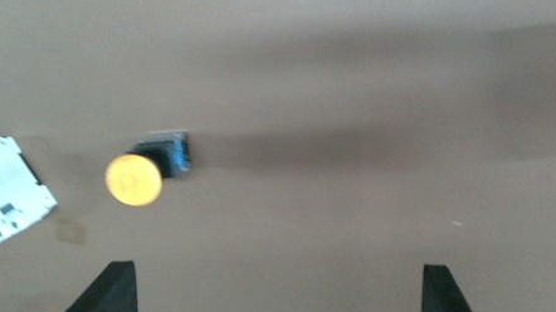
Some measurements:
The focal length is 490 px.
Relative to the jaws, the side-to-side position of the yellow button @ <136, 180> is twelve centimetres left.
The fingertips would come level with the yellow button @ <136, 180> after a forward move of nineteen centimetres.
